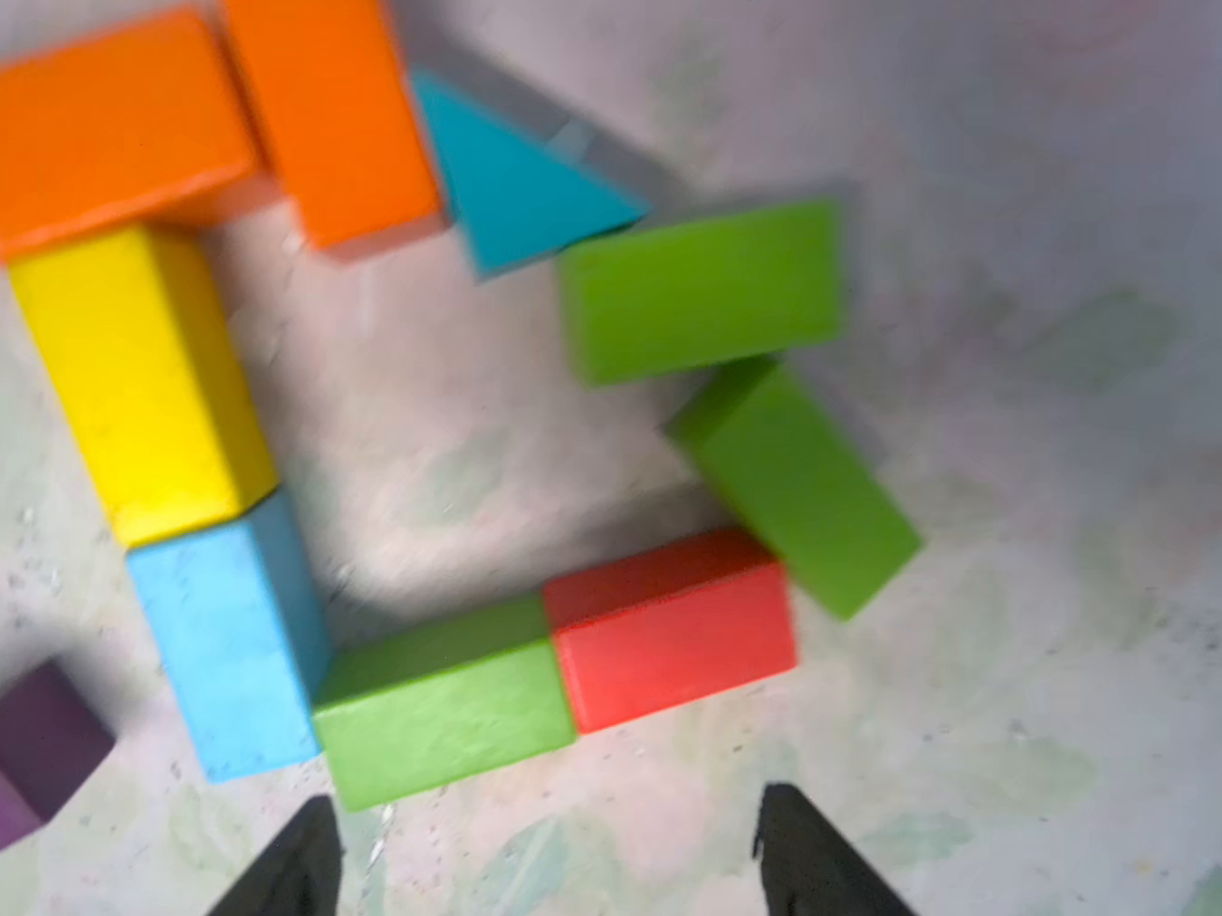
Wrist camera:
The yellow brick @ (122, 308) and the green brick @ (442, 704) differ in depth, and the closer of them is the yellow brick.
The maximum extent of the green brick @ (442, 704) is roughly 6.1cm.
